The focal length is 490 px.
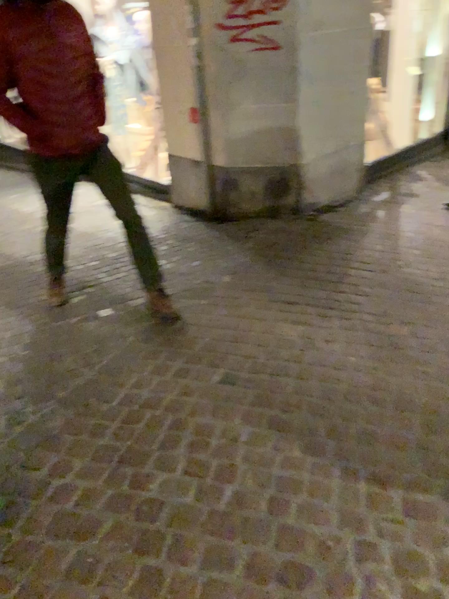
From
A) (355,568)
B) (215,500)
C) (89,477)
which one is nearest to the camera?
(355,568)

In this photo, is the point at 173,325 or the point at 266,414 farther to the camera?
the point at 173,325

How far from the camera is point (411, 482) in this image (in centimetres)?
158

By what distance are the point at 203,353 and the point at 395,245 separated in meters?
1.78

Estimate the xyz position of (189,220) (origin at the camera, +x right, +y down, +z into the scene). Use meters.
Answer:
(-0.30, -0.65, 4.36)

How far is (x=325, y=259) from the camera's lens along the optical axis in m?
3.23

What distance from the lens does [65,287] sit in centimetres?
318

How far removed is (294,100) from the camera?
3.63 m

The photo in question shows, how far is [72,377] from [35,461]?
20.6 inches

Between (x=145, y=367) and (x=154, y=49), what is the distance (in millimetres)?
3094

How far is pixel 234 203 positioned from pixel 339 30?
1.52 metres

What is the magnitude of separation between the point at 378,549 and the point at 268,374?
89cm

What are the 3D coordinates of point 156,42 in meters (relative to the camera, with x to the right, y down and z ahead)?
(-0.56, -2.10, 4.13)

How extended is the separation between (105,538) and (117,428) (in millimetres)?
493

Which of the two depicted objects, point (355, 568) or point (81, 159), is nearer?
point (355, 568)

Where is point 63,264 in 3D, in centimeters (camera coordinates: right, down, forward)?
(-97, -17, 299)

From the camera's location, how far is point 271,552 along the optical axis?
138 centimetres

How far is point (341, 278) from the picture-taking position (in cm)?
297

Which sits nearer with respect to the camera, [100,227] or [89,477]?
[89,477]

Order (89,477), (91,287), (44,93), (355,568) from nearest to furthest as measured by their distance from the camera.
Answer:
1. (355,568)
2. (89,477)
3. (44,93)
4. (91,287)

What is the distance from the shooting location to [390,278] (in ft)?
9.64

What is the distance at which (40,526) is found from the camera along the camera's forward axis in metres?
1.50

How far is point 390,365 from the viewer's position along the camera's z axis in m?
2.16
